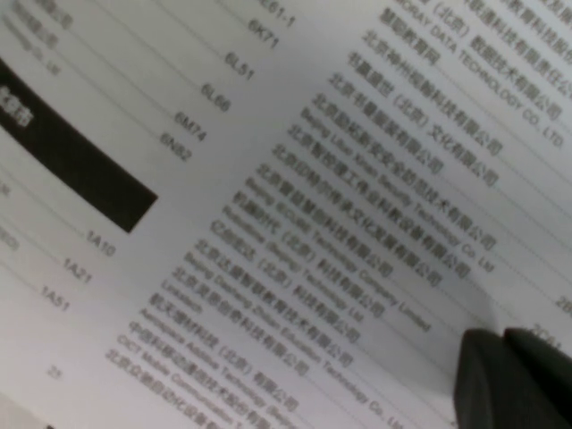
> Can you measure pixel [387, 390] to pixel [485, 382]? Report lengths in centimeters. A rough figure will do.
about 4 cm
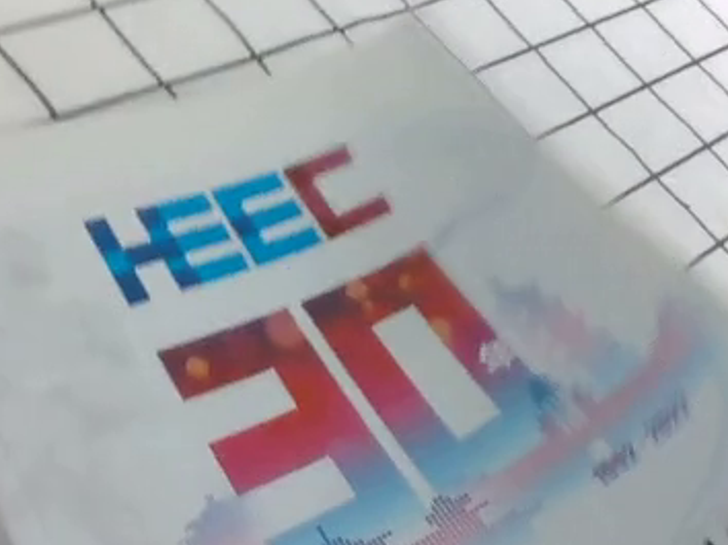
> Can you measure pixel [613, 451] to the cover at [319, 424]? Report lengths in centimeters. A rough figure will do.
about 13 cm
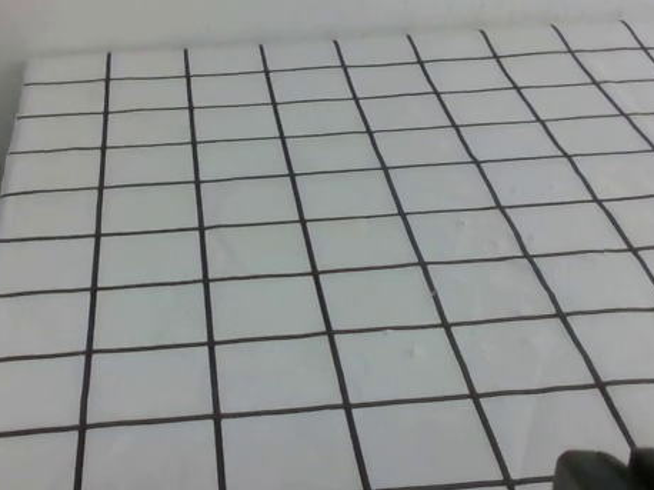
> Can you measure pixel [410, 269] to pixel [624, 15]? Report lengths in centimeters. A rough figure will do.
about 31 cm
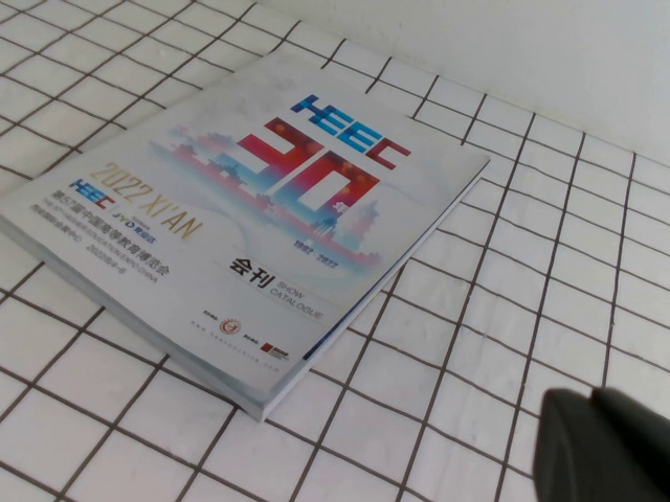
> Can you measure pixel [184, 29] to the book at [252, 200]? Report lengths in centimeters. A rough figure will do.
about 22 cm
